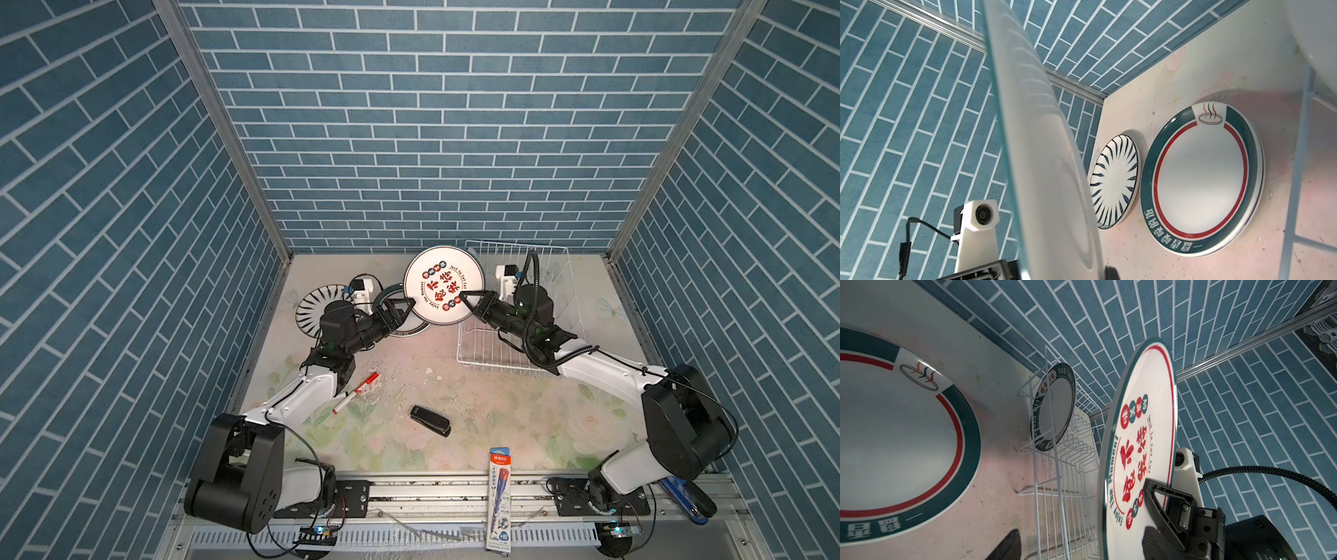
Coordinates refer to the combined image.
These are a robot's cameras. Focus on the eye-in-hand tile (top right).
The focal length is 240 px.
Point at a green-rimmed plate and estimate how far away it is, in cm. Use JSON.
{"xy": [1201, 178], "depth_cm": 33.6}
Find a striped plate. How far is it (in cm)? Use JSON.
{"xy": [1114, 180], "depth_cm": 56.4}
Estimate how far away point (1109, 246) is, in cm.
51.0
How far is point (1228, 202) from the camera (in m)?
0.285
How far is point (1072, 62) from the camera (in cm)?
69.5
